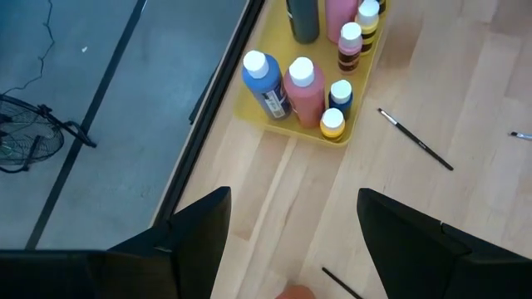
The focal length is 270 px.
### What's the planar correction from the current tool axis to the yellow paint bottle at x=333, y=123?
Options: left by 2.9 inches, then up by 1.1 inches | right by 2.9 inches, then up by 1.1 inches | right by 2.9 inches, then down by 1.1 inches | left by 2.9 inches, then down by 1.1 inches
right by 2.9 inches, then down by 1.1 inches

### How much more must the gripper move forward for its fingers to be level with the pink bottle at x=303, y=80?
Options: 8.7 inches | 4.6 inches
8.7 inches

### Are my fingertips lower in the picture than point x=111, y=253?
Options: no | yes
no

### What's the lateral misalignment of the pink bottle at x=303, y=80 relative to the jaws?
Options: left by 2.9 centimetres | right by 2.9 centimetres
right by 2.9 centimetres

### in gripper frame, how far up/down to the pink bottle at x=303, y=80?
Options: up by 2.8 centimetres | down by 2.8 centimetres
up by 2.8 centimetres

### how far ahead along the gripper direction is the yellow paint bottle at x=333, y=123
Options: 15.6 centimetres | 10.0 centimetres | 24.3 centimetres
24.3 centimetres

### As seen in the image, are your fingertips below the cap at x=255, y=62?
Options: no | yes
yes

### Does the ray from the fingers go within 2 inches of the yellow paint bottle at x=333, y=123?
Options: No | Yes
No

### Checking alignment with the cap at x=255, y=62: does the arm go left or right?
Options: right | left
left

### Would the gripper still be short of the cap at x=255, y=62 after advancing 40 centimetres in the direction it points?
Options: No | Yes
No

